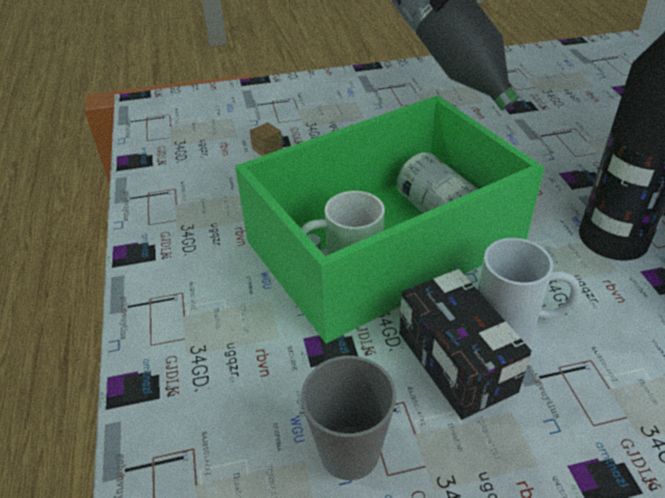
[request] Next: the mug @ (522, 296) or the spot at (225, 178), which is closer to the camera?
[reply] mug @ (522, 296)
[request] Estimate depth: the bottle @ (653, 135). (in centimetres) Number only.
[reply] 65.3
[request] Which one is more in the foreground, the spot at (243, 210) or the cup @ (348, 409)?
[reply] cup @ (348, 409)
